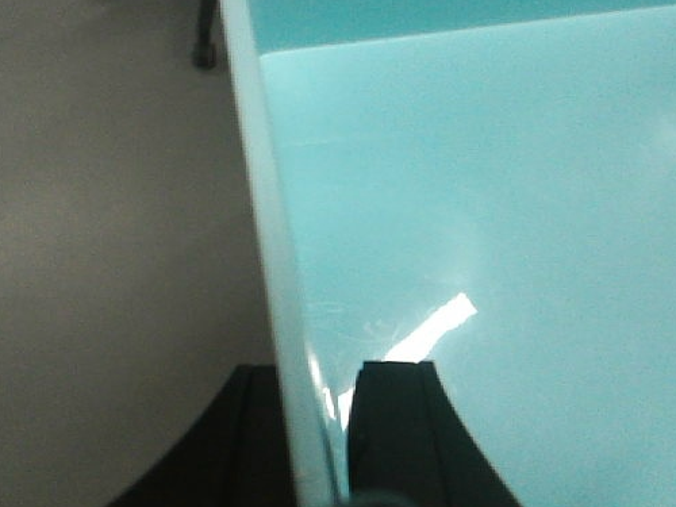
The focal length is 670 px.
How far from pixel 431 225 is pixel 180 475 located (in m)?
0.12

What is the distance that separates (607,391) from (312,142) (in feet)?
0.37

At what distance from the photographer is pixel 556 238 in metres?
0.19

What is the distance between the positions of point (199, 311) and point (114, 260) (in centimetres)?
21.1

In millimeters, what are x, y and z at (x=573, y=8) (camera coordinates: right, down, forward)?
(77, -80, 219)

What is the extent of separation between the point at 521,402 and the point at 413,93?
0.10 metres

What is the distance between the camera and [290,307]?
10.9 centimetres

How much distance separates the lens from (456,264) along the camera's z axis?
190 mm

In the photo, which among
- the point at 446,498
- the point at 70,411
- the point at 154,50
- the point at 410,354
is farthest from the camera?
the point at 154,50

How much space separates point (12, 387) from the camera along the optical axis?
98.2 cm

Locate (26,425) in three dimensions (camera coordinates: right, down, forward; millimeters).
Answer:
(-452, 248, 981)

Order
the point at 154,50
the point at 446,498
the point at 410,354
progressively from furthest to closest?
the point at 154,50
the point at 410,354
the point at 446,498

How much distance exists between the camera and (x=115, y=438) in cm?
104.3

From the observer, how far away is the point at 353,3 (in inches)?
8.18

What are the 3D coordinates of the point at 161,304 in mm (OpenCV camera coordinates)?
(-339, 98, 1286)

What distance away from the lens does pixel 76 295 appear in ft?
3.54

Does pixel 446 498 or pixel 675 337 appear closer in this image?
pixel 446 498

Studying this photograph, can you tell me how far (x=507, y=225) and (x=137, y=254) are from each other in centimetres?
114.1

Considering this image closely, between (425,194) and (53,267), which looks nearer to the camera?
(425,194)

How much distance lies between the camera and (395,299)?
0.18 metres

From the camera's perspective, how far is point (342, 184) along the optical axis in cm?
20.5

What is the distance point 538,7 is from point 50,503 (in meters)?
0.98

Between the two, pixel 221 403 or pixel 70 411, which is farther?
pixel 70 411
